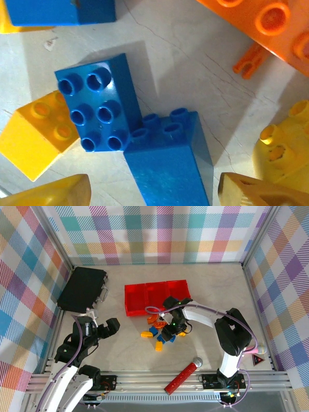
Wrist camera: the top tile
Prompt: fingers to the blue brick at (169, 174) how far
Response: 1.0 cm

